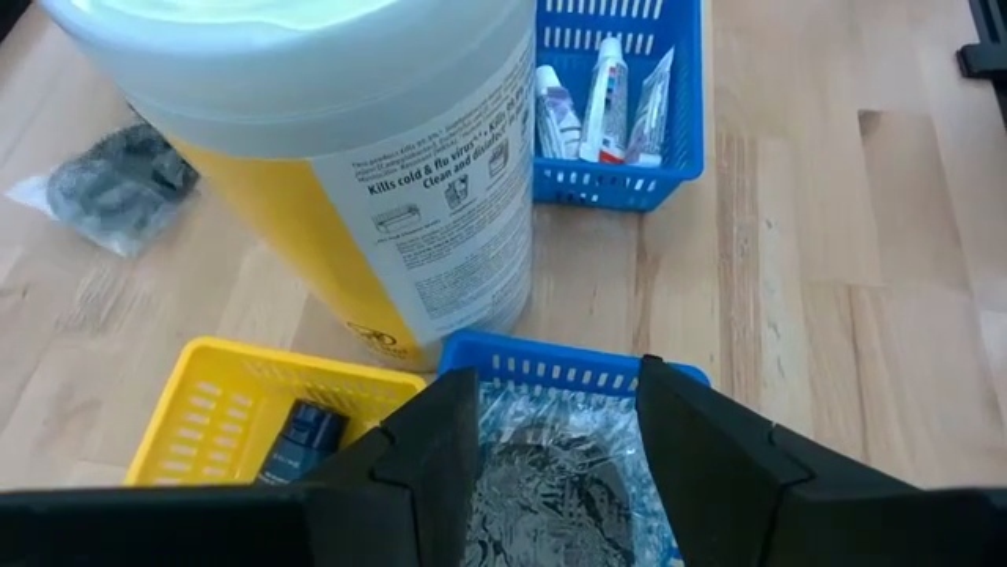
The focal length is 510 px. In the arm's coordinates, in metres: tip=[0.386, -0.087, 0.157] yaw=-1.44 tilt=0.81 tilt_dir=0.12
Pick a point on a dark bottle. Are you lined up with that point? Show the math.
Dark bottle: at (309, 438)
Spot straight below the gripper: (527, 463)
Gap right in the picture ≈ -0.100 m
Gap up in the picture ≈ 0.011 m
Picture right, in the arm's axes = (cos(yaw), sin(yaw)) = (cos(-1.44), sin(-1.44)) = (0.130, -0.991)
Picture up, in the arm's axes = (-sin(yaw), cos(yaw)) = (0.991, 0.130)
Move = gap right × picture right + gap up × picture up = -0.100 × (0.130, -0.991) + 0.011 × (0.991, 0.130) = (-0.002, 0.101) m
Goal = tip + move = (0.386, -0.087) + (-0.002, 0.101) = (0.384, 0.014) m
Length of the move = √((-0.002)² + 0.101²) = 0.101 m
Lined up (within 0.02 m)? 0.101 ≥ 0.02, so no
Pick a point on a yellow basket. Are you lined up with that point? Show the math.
Yellow basket: at (236, 386)
Spot straight below the gripper: (527, 463)
Gap right in the picture ≈ -0.143 m
Gap up in the picture ≈ 0.036 m
Picture right, in the arm's axes = (cos(yaw), sin(yaw)) = (cos(-1.44), sin(-1.44)) = (0.130, -0.991)
Picture up, in the arm's axes = (-sin(yaw), cos(yaw)) = (0.991, 0.130)
Move = gap right × picture right + gap up × picture up = -0.143 × (0.130, -0.991) + 0.036 × (0.991, 0.130) = (0.017, 0.146) m
Goal = tip + move = (0.386, -0.087) + (0.017, 0.146) = (0.403, 0.059) m
Length of the move = √(0.017² + 0.146²) = 0.147 m
Lined up (within 0.02 m)? 0.147 ≥ 0.02, so no
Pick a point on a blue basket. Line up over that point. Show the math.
Blue basket: at (655, 24)
Spot straight below the gripper: (527, 463)
Gap right in the picture ≈ 0.087 m
Gap up in the picture ≈ 0.271 m
Picture right, in the arm's axes = (cos(yaw), sin(yaw)) = (cos(-1.44), sin(-1.44)) = (0.130, -0.991)
Picture up, in the arm's axes = (-sin(yaw), cos(yaw)) = (0.991, 0.130)
Move = gap right × picture right + gap up × picture up = 0.087 × (0.130, -0.991) + 0.271 × (0.991, 0.130) = (0.280, -0.051) m
Goal = tip + move = (0.386, -0.087) + (0.280, -0.051) = (0.666, -0.138) m
Length of the move = √(0.280² + (-0.051)²) = 0.285 m
Lined up before the move (within 0.02 m)? 0.285 ≥ 0.02, so no
